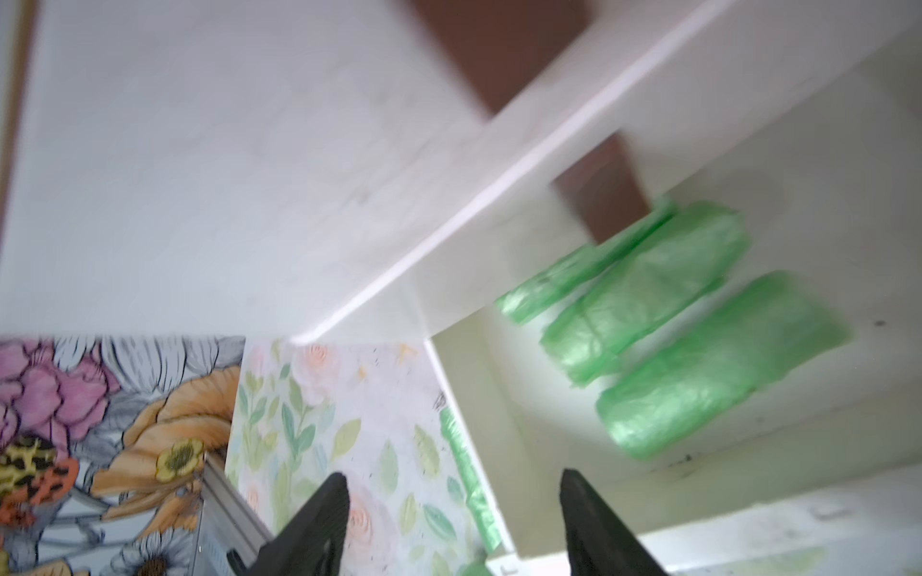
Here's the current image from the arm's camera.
<question>Say whether I should move up or down, in my camera's view, to point at the green roll at <773, 327>.</question>
<answer>up</answer>
<question>Does the green roll at <773, 327> appear on the right-hand side relative to the gripper? (yes/no)</question>
<answer>yes</answer>
<question>Quick check: fingertips to the green roll at <773, 327>, along the approach axis, how far (centimetres)? Digits only.</question>
<answer>5.4</answer>
